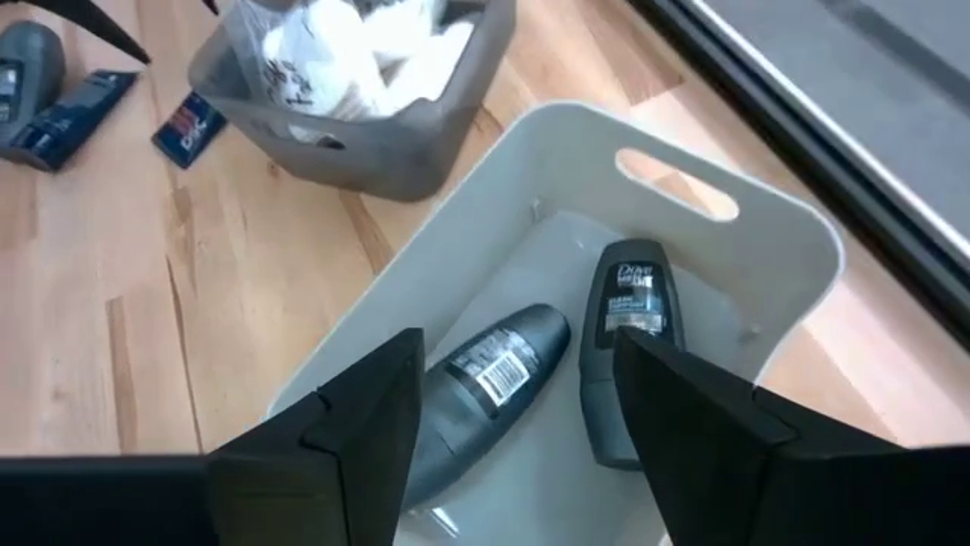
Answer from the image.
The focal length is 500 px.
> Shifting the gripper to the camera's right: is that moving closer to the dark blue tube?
No.
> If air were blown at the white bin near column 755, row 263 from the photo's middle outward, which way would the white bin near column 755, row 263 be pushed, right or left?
Right.
